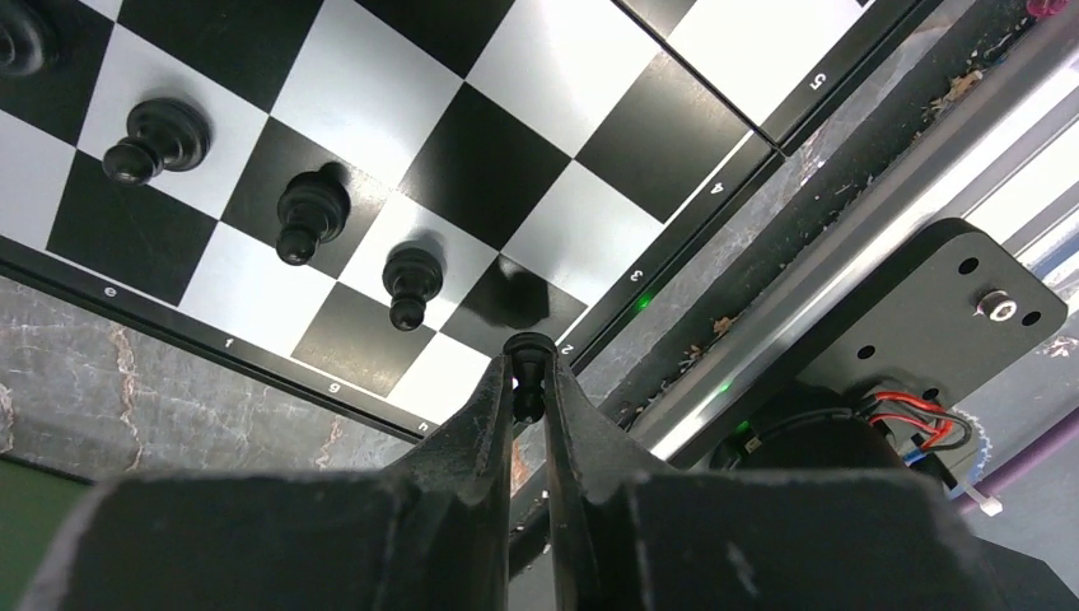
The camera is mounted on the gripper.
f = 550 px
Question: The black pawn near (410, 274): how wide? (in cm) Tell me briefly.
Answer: A grasp on the black pawn near (410, 274) requires a jaw opening of about 1.4 cm.

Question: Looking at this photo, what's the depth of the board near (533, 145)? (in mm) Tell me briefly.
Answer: The range from the camera to the board near (533, 145) is 132 mm.

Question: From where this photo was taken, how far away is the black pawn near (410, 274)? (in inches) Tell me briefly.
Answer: The black pawn near (410, 274) is at a depth of 5.5 in.

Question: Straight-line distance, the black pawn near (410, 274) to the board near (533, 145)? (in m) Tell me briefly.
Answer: The estimated distance from the board near (533, 145) to the black pawn near (410, 274) is 0.045 m.

